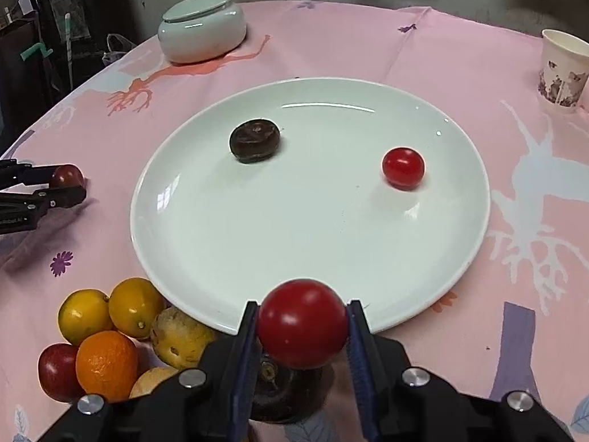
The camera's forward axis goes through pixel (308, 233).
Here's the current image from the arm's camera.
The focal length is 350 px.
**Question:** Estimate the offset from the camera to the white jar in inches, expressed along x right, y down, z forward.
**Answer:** (-5.6, -10.9, 16.7)

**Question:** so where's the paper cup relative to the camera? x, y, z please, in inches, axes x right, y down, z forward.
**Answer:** (10.9, -6.8, 10.4)

